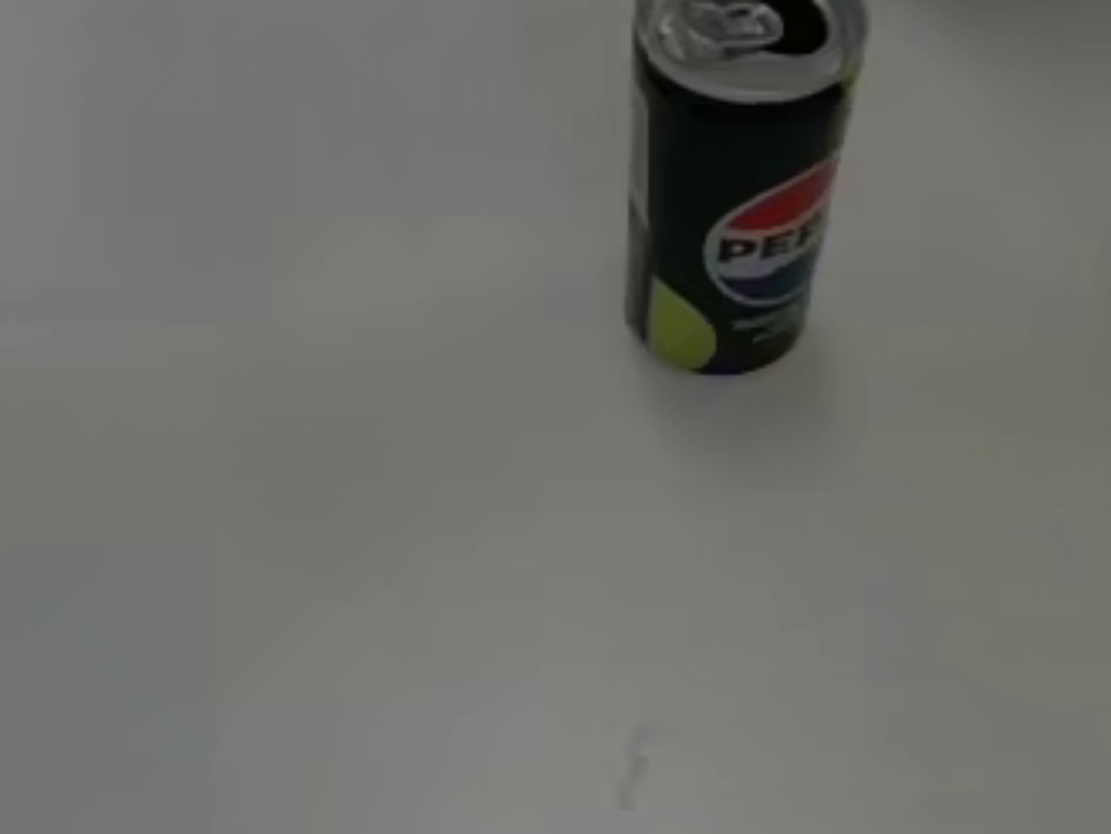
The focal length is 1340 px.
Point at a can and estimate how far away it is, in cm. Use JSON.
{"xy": [744, 86], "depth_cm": 28.4}
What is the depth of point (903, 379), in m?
0.37
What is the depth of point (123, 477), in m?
0.34
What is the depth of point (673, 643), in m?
0.33
